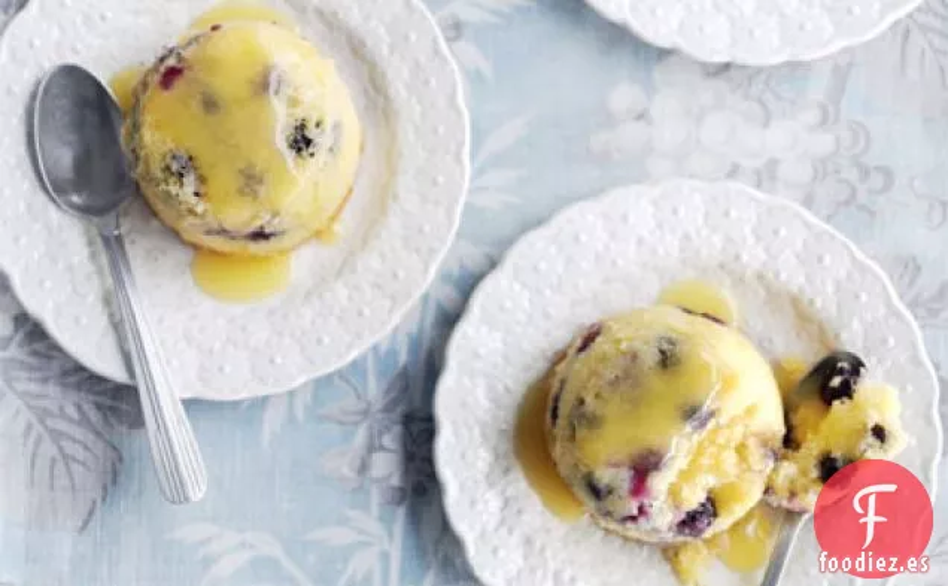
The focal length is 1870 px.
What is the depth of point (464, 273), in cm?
77.1
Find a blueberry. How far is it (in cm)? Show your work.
Location: (836, 376)
Edge pixels: (801, 383), (862, 361)
Size in pixels = sqrt((862 - 801)**2 + (383 - 361)**2) = 65 px
True size ~ 2.6 cm
Depth = focal length * true size / size in pixels = 1870 * 2.6 / 65 = 74.8 cm
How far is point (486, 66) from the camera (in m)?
0.782
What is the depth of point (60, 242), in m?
0.734
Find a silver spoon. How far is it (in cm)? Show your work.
Location: (99, 202)
Edge pixels: (57, 67), (188, 500)
Size in pixels = sqrt((188 - 57)**2 + (500 - 67)**2) = 452 px
True size ~ 17.6 cm
Depth = focal length * true size / size in pixels = 1870 * 17.6 / 452 = 72.8 cm
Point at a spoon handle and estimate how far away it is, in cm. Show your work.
Location: (155, 388)
Edge pixels: (105, 227), (191, 501)
Size in pixels = sqrt((191 - 105)**2 + (501 - 227)**2) = 287 px
True size ~ 11.2 cm
Depth = focal length * true size / size in pixels = 1870 * 11.2 / 287 = 73.0 cm
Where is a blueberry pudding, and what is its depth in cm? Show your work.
Location: (665, 425)
Edge pixels: (576, 339), (751, 506)
Size in pixels = sqrt((751 - 576)**2 + (506 - 339)**2) = 242 px
True size ~ 9.3 cm
Depth = focal length * true size / size in pixels = 1870 * 9.3 / 242 = 71.9 cm
